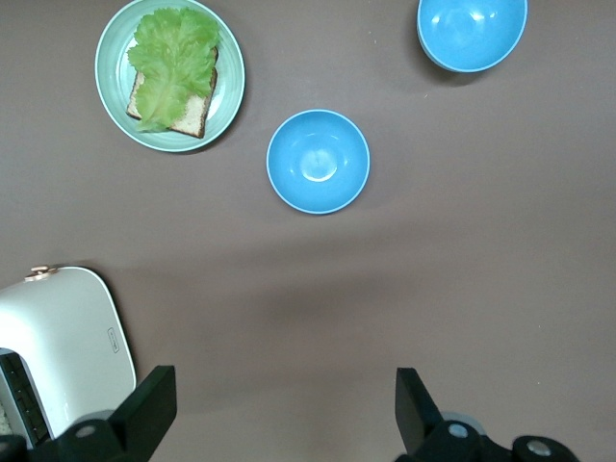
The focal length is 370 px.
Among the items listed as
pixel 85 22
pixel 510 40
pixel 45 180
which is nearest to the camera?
pixel 510 40

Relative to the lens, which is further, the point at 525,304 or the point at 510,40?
the point at 525,304

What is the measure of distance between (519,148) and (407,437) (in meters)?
0.518

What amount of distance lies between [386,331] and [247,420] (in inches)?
10.73

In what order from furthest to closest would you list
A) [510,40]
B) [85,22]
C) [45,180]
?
[45,180] > [85,22] > [510,40]

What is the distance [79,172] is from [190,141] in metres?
0.177

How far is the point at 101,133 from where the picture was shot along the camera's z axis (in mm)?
533

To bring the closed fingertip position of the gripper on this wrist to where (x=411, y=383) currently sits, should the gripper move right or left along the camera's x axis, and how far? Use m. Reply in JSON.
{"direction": "right", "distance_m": 0.046}

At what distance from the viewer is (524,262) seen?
0.560 metres

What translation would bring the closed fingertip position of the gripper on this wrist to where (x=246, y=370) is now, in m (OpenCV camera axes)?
(-0.092, 0.154, 0.432)

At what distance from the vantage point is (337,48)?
0.511m

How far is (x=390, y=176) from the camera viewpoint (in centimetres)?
54.0

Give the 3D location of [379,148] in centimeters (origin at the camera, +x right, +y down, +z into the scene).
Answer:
(9.8, -12.4, 53.4)

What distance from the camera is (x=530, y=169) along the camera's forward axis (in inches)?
21.11

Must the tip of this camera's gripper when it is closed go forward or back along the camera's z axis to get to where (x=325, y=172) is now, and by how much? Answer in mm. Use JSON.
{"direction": "forward", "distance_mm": 362}

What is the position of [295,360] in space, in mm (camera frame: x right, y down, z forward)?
(-24, 199, 592)

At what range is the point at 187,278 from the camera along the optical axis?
57.0cm

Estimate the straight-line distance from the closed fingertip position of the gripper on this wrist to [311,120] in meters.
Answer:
0.390

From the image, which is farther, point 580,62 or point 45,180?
point 45,180

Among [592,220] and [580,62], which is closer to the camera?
[580,62]

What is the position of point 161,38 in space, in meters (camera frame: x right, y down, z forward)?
(-0.197, -0.258, 0.486)

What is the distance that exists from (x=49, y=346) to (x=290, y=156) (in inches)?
14.73

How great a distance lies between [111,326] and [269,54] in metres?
0.452

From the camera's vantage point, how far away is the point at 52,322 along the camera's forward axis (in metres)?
0.443

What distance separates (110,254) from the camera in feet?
1.852

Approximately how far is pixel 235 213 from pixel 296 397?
315mm

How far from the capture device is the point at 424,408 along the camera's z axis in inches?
4.60
